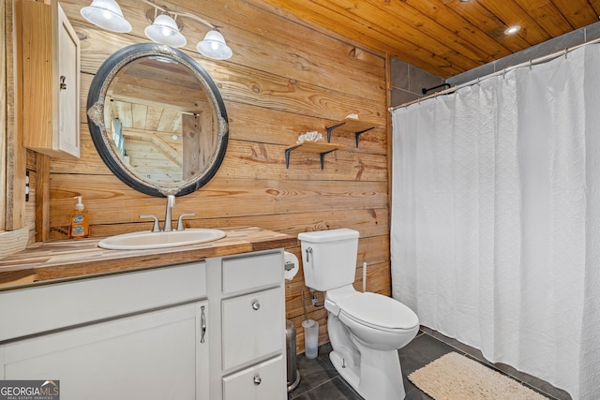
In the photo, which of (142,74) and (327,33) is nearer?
(142,74)

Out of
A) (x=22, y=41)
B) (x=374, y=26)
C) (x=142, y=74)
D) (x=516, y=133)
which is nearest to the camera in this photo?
(x=22, y=41)

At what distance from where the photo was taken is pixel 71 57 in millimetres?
1026

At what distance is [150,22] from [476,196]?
2.17 m

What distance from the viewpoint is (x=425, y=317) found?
202 cm

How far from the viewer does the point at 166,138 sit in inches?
52.6

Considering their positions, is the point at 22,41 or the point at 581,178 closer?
the point at 22,41

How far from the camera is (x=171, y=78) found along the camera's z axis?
1340mm

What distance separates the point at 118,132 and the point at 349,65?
166 cm

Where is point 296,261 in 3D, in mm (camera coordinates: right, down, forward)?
(-17, 326, 1357)

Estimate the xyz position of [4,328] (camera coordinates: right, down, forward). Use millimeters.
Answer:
(-746, 324, 650)

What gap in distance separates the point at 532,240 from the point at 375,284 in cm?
110

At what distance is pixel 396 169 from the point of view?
2.21 metres

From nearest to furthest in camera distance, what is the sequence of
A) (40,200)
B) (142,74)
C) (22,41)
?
(22,41), (40,200), (142,74)

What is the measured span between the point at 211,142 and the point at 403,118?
158 centimetres

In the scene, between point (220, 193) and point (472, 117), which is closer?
point (220, 193)

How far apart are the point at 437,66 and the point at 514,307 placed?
2.08 meters

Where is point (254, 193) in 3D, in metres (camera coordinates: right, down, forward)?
(-0.28, -0.04, 1.59)

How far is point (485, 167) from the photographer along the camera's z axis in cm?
168

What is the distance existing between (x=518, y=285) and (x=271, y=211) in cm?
155

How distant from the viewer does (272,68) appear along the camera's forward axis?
166cm

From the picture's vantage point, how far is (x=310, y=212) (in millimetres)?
1829

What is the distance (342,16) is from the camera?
5.74 feet
